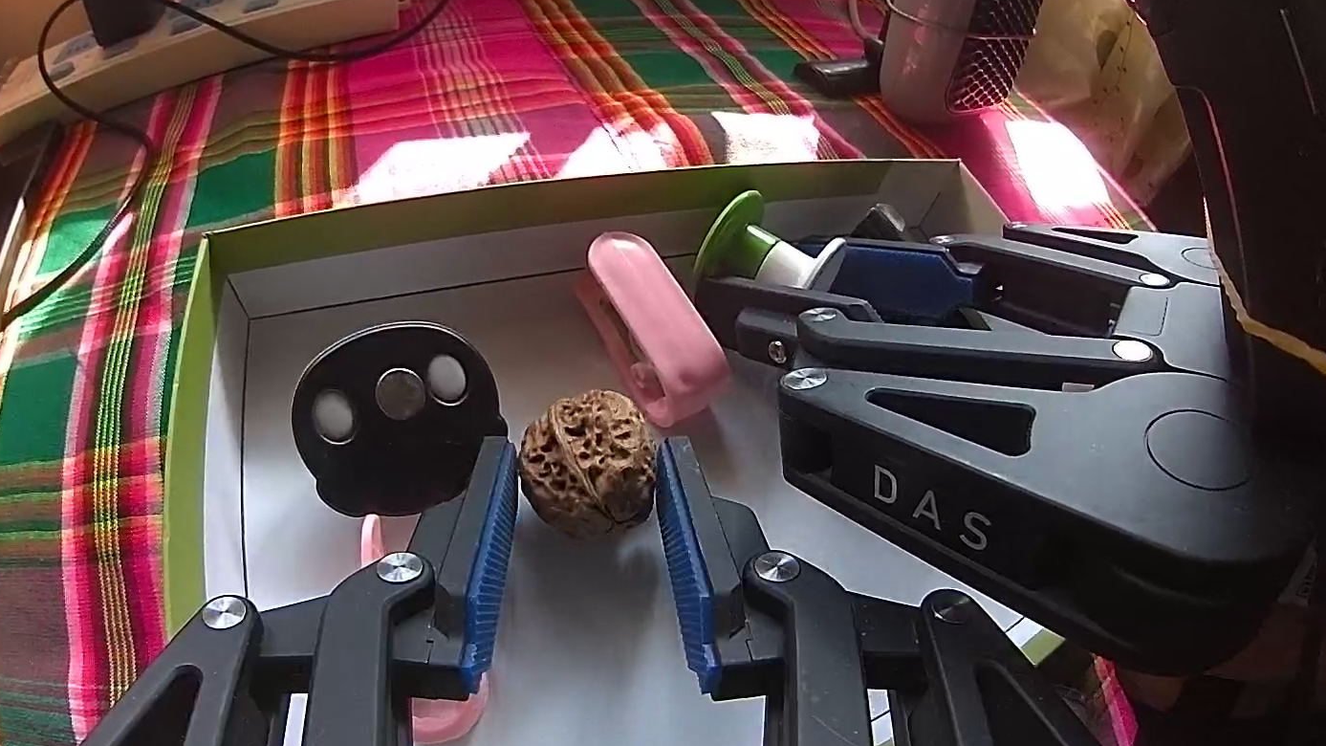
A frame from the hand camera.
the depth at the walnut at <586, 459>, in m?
0.110 metres.

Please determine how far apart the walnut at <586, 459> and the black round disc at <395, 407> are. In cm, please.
3.9 centimetres.

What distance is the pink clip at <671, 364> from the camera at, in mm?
130 millimetres.

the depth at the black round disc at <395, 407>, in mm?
113 millimetres.

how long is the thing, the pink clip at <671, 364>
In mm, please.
47 millimetres.

